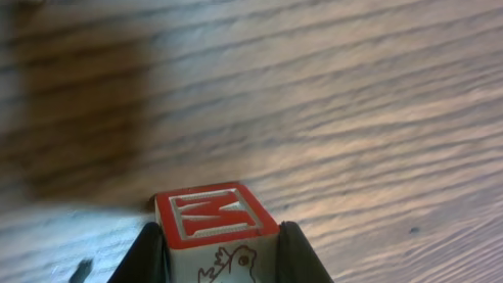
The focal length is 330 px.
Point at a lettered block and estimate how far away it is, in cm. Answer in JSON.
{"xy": [220, 229], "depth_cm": 8.6}
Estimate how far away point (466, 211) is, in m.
0.164
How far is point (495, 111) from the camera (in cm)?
15.0
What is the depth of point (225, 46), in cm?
10.1
